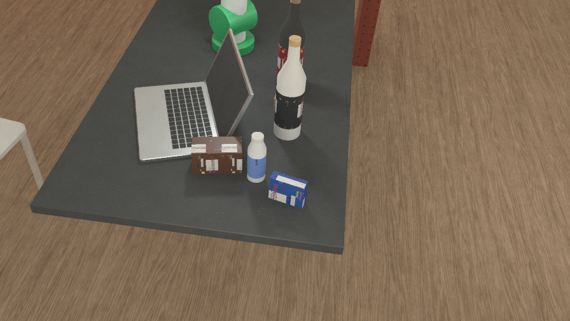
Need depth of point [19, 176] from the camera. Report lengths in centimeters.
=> 248 cm.
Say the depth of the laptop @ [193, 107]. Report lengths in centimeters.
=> 155 cm.
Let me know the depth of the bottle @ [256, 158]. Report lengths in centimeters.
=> 131 cm.
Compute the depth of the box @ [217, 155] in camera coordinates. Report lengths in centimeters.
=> 133 cm.
